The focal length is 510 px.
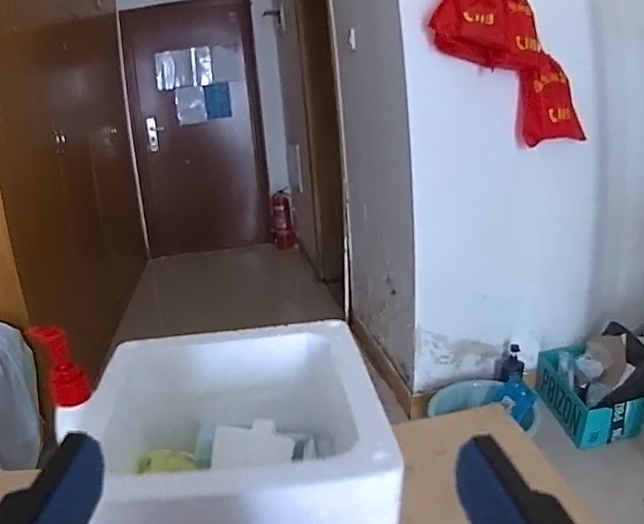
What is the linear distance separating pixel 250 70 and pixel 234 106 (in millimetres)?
309

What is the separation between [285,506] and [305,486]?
0.014 metres

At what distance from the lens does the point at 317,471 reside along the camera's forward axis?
0.717ft

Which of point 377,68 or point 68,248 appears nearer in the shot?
point 377,68

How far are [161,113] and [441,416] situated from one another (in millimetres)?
3648

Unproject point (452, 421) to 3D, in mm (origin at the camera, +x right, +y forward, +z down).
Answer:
(138, 502, 164)

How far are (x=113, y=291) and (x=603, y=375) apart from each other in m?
2.401

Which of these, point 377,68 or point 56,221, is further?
point 56,221

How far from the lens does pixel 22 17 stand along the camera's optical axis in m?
1.530

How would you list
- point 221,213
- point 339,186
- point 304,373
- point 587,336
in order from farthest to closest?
point 221,213
point 339,186
point 587,336
point 304,373

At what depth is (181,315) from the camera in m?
2.779

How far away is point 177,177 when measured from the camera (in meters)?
3.796

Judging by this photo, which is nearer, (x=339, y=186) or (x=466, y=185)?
(x=466, y=185)

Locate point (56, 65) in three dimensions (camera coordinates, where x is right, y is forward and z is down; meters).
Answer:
(-1.168, 1.959, -0.914)

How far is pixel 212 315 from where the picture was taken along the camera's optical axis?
108.35 inches

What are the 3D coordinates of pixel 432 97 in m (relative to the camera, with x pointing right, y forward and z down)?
(0.327, 1.422, -0.484)

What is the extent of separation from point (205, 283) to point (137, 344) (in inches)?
117.17

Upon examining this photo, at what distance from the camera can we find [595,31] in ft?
4.786

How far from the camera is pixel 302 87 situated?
2807 mm

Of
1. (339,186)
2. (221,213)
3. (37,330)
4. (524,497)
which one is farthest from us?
(221,213)

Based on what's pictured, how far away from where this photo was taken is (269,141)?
387.6cm

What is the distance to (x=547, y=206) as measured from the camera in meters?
1.592

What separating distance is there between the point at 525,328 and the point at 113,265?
7.122 feet
